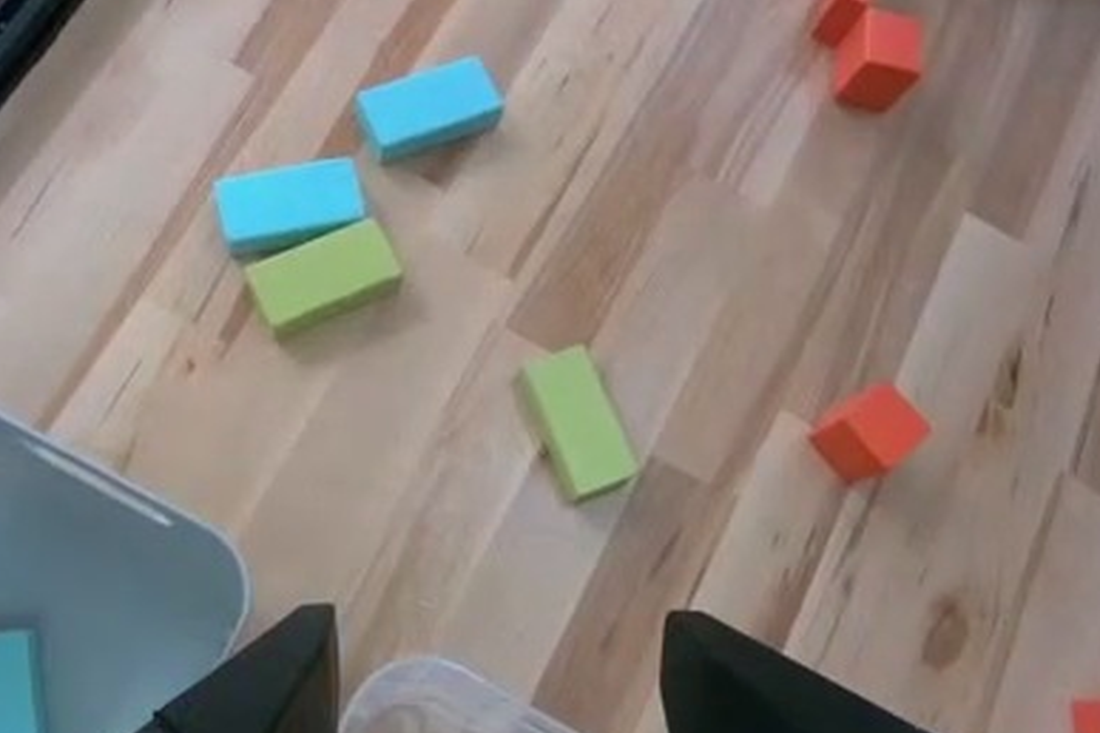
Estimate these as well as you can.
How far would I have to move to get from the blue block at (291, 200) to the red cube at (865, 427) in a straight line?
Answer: 0.261 meters
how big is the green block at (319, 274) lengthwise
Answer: 0.064 meters
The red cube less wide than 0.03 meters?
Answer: no
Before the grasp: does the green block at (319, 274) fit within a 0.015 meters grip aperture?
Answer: no
